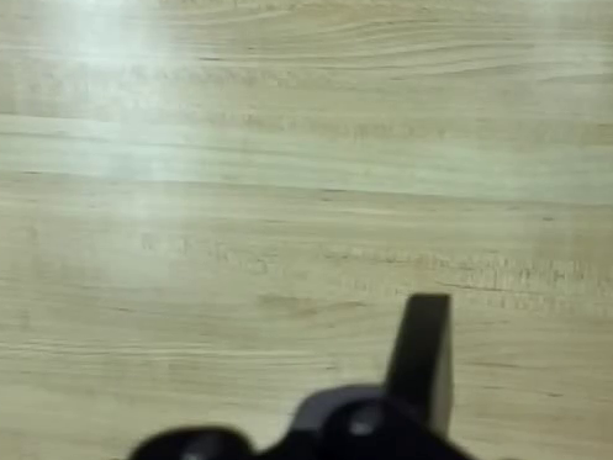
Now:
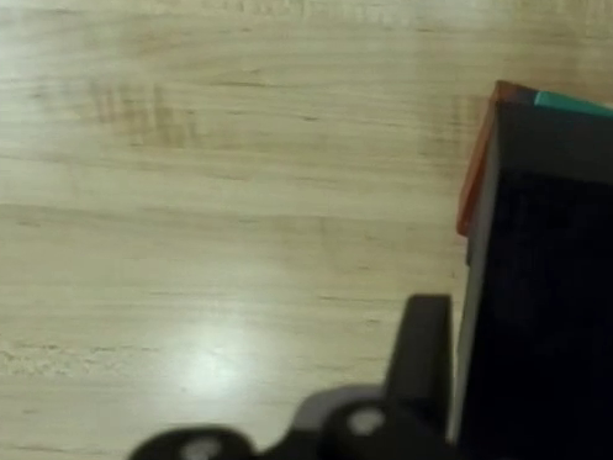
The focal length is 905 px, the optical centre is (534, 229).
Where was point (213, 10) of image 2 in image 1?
[480, 306]
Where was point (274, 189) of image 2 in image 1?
[517, 451]
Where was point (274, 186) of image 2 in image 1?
[517, 449]
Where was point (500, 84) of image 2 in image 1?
out of view
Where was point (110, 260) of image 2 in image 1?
out of view
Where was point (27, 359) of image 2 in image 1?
out of view
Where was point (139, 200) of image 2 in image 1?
hidden
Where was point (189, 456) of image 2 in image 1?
on the gripper
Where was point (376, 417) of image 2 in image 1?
on the gripper
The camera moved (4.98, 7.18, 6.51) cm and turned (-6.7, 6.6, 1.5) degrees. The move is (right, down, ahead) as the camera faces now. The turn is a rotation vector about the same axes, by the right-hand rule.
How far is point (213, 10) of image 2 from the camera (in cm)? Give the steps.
Same point in image 1: (480, 306)
Lens distortion: small
Corrected for the turn = (480, 306) rotated by (6.7, -6.6, -1.5) degrees = (375, 203)
Parallax in y = 203 - 10 = 193 px
Pixels from centre = 203 - 229 = -26 px
Depth = (focal length * move down - pixels from centre * move ahead) / parallax = (905 * 7.18 - (-26) * 6.51) / 193 = (6497.9 - (-169.26)) / 193 = 6667.16 / 193 = 34.5 cm
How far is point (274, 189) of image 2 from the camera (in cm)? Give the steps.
Same point in image 1: (517, 451)
Lens distortion: small
Corrected for the turn = (517, 451) rotated by (6.7, -6.6, -1.5) degrees = (418, 344)
Parallax in y = 344 - 189 = 155 px
Pixels from centre = 344 - 229 = 115 px
Depth = (focal length * move down - pixels from centre * move ahead) / parallax = (905 * 7.18 - 115 * 6.51) / 155 = (6497.9 - 748.65) / 155 = 5749.25 / 155 = 37.1 cm
